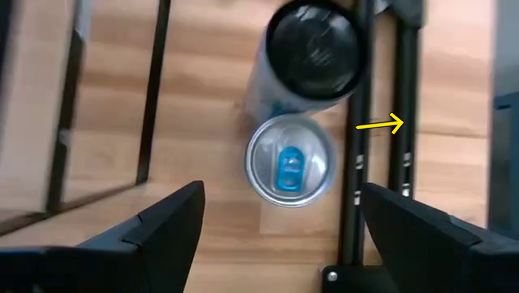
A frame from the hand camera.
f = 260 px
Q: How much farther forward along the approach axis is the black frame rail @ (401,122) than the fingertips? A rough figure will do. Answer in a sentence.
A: Looking down the gripper's axis, the fingertips are behind the black frame rail @ (401,122) by 190mm.
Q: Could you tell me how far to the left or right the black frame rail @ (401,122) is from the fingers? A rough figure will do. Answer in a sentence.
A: The lateral shift required before the jaws line up with the black frame rail @ (401,122) is 144mm right.
